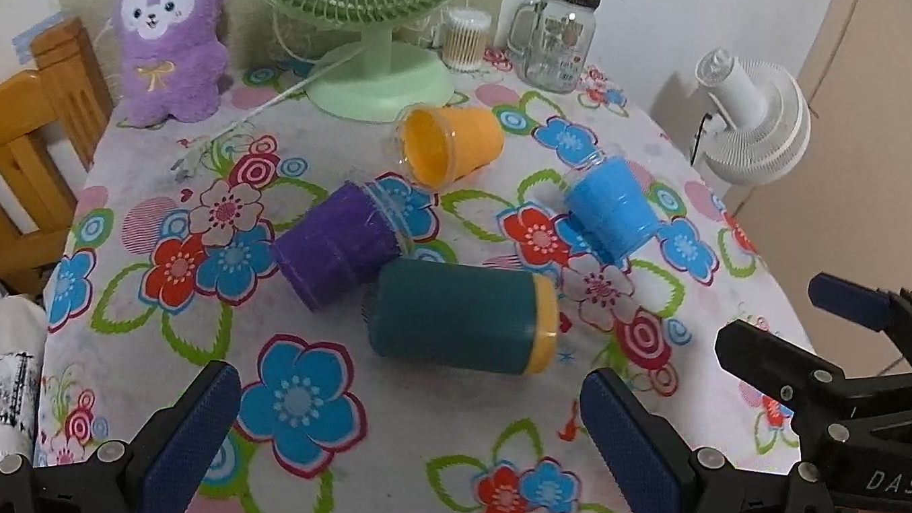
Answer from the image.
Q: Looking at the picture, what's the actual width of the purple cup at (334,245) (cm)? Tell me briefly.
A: 7.3 cm
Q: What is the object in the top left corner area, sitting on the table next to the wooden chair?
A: A purple plush toy
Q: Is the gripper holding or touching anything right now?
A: No, the gripper is open and isn't holding anything.
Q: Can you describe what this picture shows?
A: A robot gripper is open over a table with a colorful floral tablecloth, where several colored cups lie on their sides near a plush toy, a jar and a green fan.
